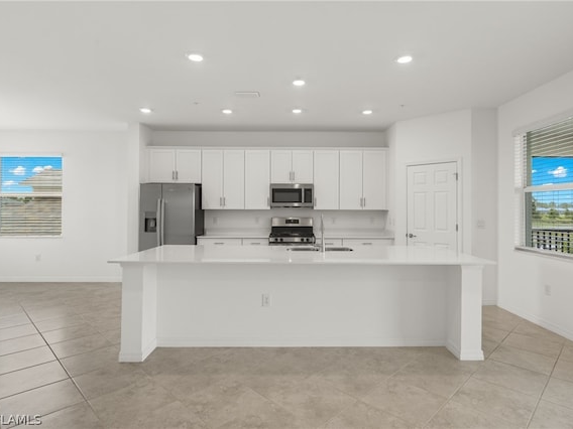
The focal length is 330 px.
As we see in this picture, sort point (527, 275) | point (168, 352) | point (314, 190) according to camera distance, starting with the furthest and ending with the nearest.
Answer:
point (314, 190) > point (527, 275) > point (168, 352)

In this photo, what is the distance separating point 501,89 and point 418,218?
1.95 m

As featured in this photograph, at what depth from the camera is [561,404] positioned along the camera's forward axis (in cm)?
208

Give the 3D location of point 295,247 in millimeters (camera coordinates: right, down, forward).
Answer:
(96, 357, 3628)

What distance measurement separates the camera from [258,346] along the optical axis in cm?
299

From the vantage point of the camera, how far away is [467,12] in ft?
7.42

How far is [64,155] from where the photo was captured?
19.4 feet

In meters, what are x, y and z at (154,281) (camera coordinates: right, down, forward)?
(-1.16, 0.59, 2.97)

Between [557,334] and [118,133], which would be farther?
[118,133]

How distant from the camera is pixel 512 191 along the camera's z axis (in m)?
4.05

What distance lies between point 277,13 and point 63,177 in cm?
533

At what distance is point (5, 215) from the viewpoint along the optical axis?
19.7ft

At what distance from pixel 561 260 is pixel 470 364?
168 centimetres

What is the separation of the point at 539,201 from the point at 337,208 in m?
2.68

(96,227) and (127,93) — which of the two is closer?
(127,93)

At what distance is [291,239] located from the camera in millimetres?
5312

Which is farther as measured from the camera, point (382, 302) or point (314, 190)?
point (314, 190)

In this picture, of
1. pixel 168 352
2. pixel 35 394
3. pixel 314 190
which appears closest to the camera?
pixel 35 394

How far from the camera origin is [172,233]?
5.16 m

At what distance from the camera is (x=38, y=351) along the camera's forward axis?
2.94 m

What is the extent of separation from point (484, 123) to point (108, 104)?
16.2 feet

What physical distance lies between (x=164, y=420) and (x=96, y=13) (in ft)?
8.86

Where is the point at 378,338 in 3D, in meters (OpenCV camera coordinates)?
(0.84, 1.13, 3.01)
